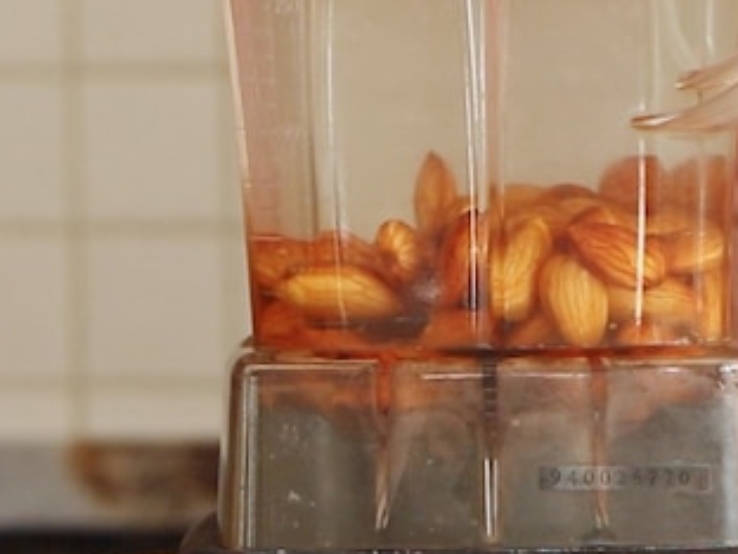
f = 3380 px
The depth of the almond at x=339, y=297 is 0.698 metres.
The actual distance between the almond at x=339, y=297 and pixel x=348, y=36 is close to 0.055 metres.
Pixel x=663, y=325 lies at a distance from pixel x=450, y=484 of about 0.057 metres.
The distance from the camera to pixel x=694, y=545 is 0.671 metres.
